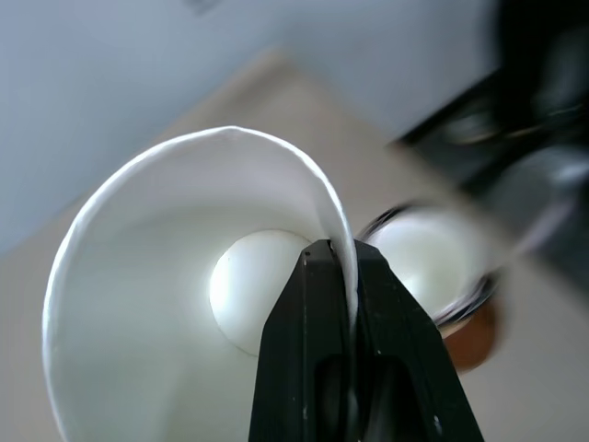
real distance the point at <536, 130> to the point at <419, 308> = 121 cm
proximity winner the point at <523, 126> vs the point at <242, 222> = The point at <242, 222>
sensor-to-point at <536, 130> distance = 103 cm
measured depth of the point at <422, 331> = 6 cm
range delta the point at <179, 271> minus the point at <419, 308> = 6 cm
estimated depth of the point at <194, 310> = 13 cm
